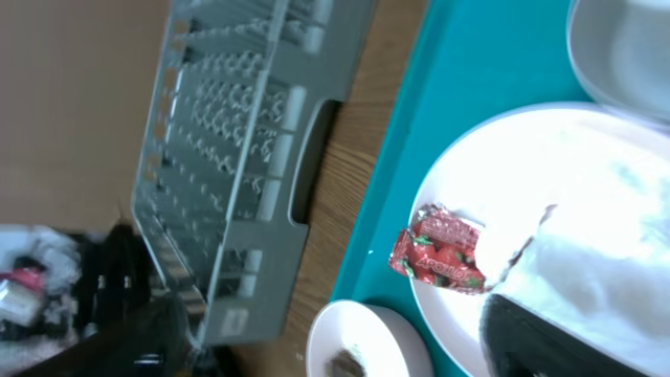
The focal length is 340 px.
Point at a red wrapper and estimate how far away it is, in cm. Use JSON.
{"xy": [433, 249], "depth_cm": 24.5}
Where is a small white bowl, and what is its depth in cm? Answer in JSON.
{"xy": [363, 329], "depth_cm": 30.5}
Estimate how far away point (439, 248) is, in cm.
24.5
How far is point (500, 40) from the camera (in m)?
0.264
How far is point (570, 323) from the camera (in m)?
0.204
